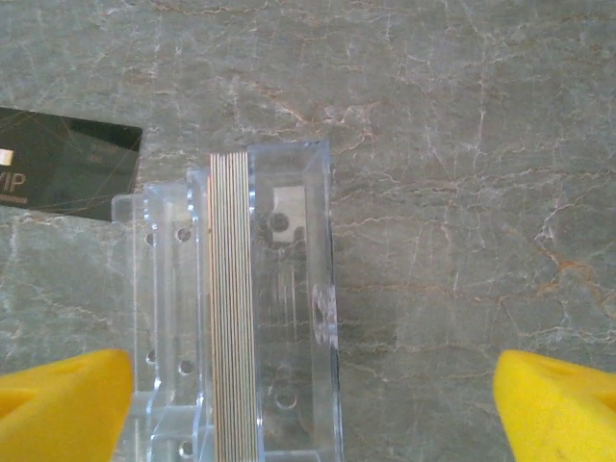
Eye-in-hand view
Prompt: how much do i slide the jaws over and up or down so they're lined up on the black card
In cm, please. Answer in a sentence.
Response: Move 13.6 cm to the left and 1.3 cm up to align with the black card.

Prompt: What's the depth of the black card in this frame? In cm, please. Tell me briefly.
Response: Close to 20.5 cm.

